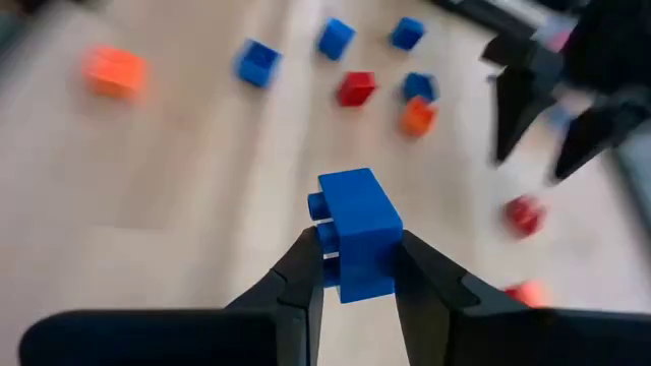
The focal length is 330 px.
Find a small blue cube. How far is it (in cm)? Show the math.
Location: (338, 35)
Opposite edges: (324, 54), (344, 23)
Apparent span = sqrt((344 - 324)**2 + (54 - 23)**2) = 37 px
Actual span ~ 3.8 cm
Distance from the camera = focal length * actual span / apparent span = 330 * 3.8 / 37 = 33.9 cm
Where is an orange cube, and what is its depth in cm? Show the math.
Location: (116, 67)
Opposite edges: (110, 96), (120, 49)
Apparent span = sqrt((120 - 110)**2 + (96 - 49)**2) = 48 px
Actual span ~ 3.6 cm
Distance from the camera = focal length * actual span / apparent span = 330 * 3.6 / 48 = 24.8 cm
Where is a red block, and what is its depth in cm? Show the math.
Location: (358, 86)
Opposite edges: (339, 89), (373, 89)
Apparent span = 373 - 339 = 34 px
Actual span ~ 3.5 cm
Distance from the camera = focal length * actual span / apparent span = 330 * 3.5 / 34 = 34.0 cm
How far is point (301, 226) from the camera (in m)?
0.266
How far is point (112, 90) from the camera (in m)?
0.247
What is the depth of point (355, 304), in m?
0.254
